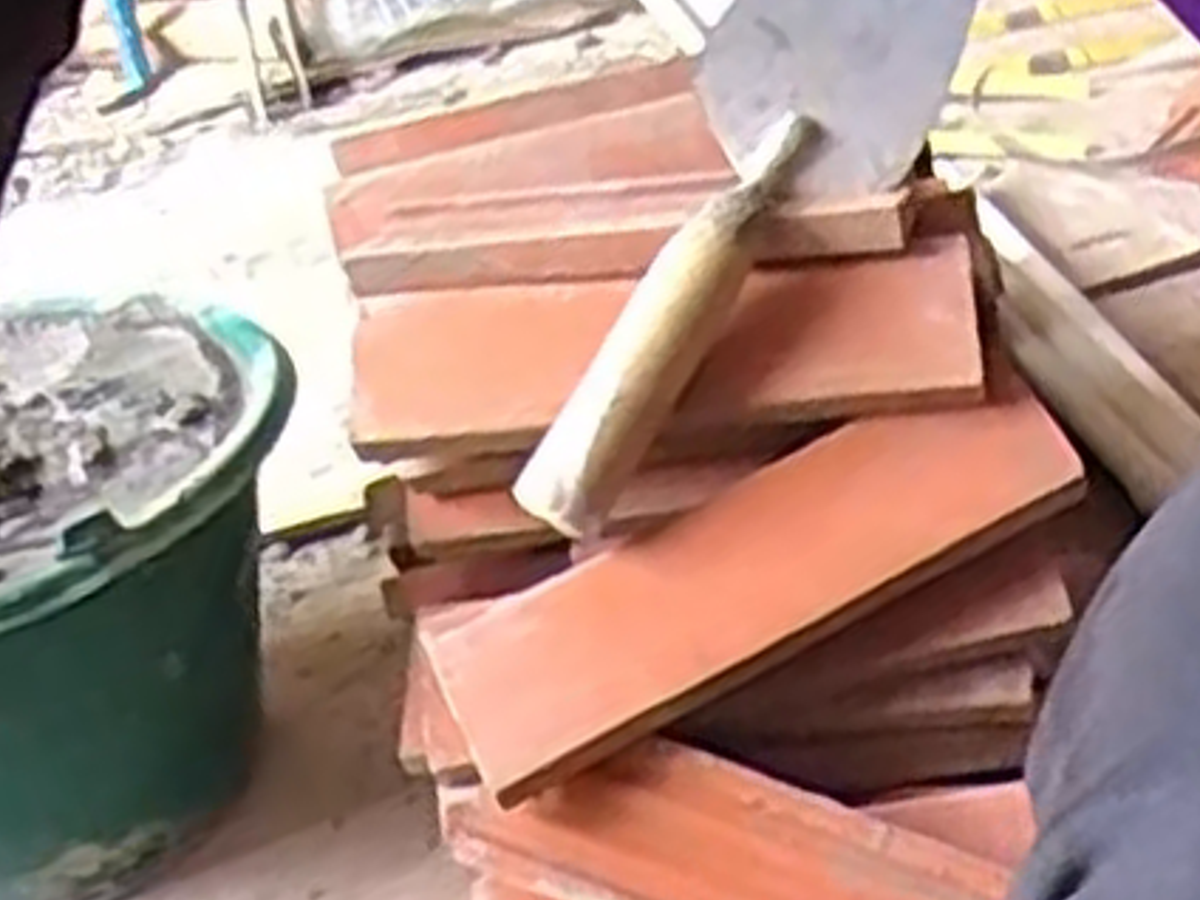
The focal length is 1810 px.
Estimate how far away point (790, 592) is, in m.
0.62
